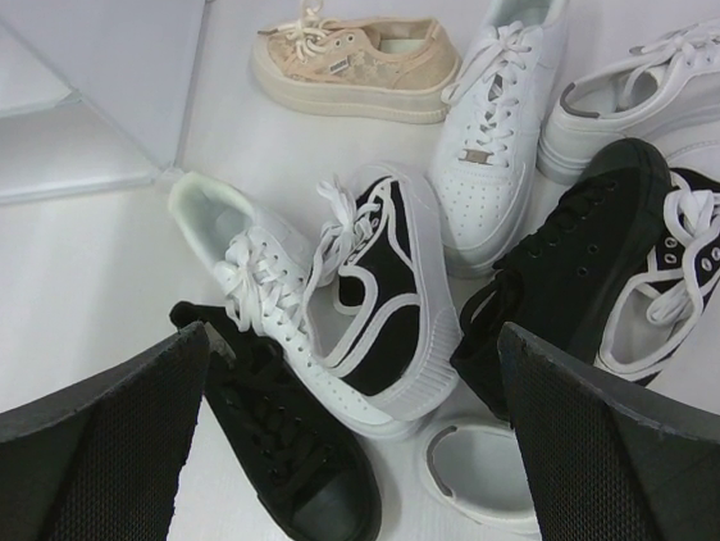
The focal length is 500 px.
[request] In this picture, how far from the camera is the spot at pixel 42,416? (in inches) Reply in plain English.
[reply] From where the picture was taken, the spot at pixel 42,416 is about 3.2 inches away.
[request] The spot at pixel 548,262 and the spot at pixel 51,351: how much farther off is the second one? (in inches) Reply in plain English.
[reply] The camera's distance to the spot at pixel 51,351 is greater than its distance to the spot at pixel 548,262 by 8.2 inches.
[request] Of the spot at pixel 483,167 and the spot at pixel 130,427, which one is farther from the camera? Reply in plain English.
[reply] Between the spot at pixel 130,427 and the spot at pixel 483,167, the more distant from the lens is the spot at pixel 483,167.
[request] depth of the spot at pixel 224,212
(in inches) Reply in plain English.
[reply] The depth of the spot at pixel 224,212 is 17.8 inches.
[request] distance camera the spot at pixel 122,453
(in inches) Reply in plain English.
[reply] The spot at pixel 122,453 is at a depth of 3.7 inches.
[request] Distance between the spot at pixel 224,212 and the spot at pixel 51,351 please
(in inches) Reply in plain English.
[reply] In the real scene, the spot at pixel 224,212 and the spot at pixel 51,351 are separated by 10.7 inches, point to point.
